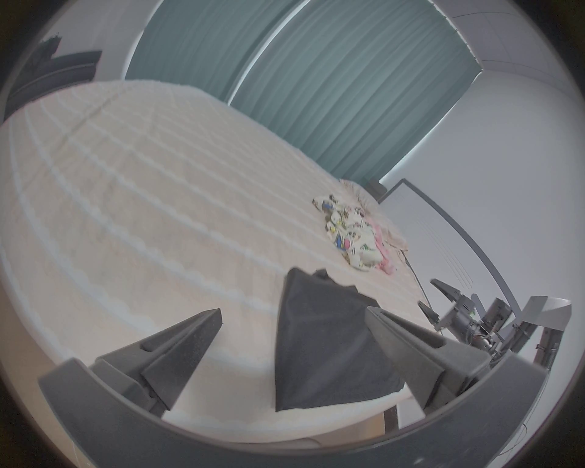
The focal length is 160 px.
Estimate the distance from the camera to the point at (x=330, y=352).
7.5 in
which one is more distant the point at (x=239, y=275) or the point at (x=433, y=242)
the point at (x=433, y=242)
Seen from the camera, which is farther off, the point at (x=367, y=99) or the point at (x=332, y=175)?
the point at (x=332, y=175)
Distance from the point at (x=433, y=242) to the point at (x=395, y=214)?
17.5 in
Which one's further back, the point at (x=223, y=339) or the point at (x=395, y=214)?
the point at (x=395, y=214)
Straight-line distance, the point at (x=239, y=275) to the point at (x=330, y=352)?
6.8 in
